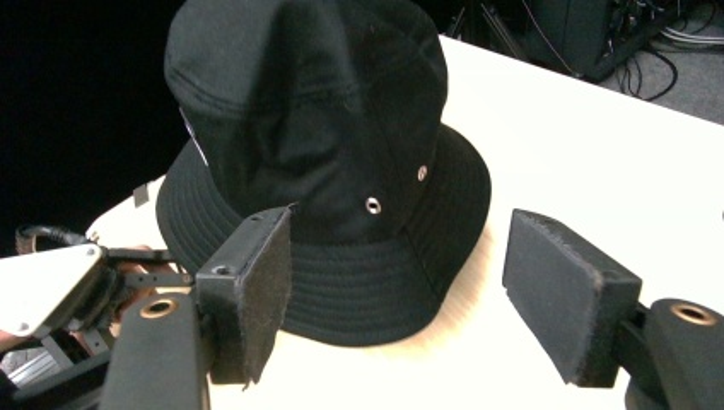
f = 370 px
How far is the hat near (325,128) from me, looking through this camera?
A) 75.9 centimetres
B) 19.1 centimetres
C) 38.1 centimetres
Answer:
B
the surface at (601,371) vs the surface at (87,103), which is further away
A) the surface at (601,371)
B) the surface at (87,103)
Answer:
B
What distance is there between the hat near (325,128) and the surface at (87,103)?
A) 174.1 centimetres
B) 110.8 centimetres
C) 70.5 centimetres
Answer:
B
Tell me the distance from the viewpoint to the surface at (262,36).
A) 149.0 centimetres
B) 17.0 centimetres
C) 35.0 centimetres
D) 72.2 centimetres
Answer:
B
